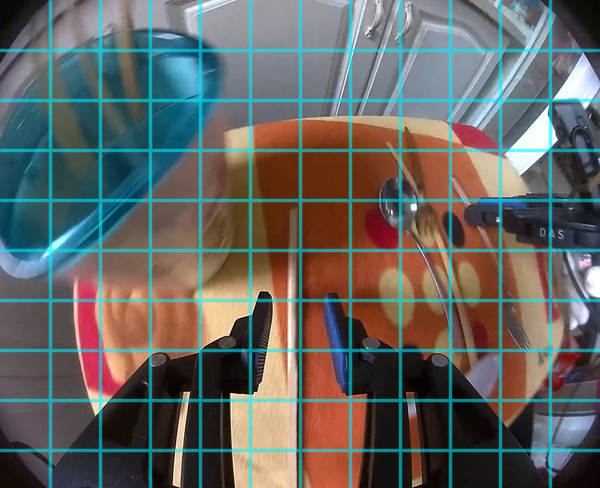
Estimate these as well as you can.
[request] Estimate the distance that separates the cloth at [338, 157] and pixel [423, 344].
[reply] 17.2 centimetres
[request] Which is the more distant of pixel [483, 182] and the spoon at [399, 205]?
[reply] pixel [483, 182]
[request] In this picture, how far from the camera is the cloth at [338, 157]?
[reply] 19.5 centimetres
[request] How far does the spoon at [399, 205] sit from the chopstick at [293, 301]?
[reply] 10.7 centimetres
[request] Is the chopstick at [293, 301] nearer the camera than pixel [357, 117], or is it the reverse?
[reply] the chopstick at [293, 301]
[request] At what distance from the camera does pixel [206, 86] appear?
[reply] 5.8 centimetres
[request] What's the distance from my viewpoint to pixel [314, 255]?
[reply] 16.3 centimetres
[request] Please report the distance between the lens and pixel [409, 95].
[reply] 46.5 centimetres
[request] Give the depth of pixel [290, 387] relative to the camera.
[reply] 13.0 centimetres
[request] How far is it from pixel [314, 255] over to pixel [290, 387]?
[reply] 9.3 centimetres
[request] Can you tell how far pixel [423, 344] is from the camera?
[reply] 14.4 centimetres
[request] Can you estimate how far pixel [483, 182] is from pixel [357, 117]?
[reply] 17.5 centimetres
